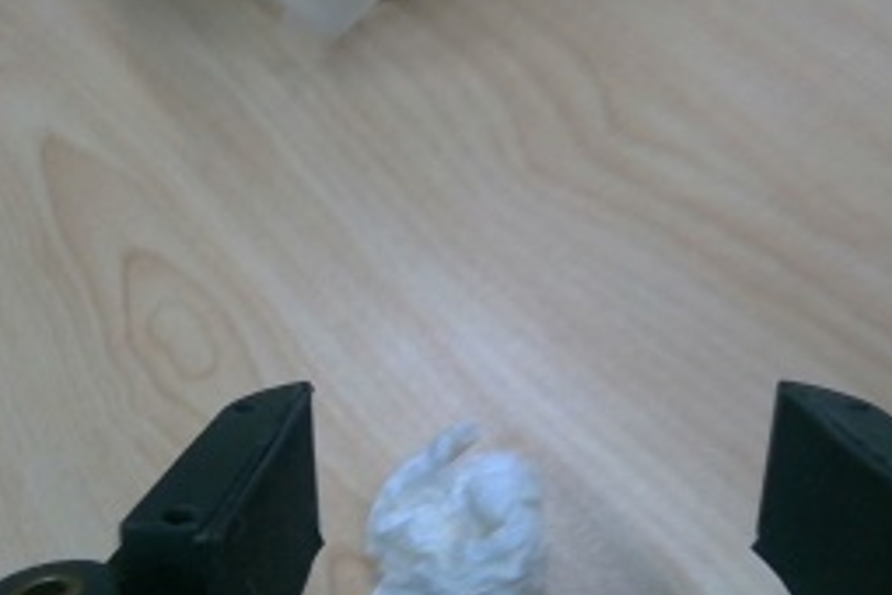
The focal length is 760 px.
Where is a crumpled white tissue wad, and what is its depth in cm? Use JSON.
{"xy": [452, 554], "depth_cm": 13.6}
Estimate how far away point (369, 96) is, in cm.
21.2
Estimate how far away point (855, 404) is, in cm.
9.3
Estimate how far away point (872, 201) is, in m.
0.179
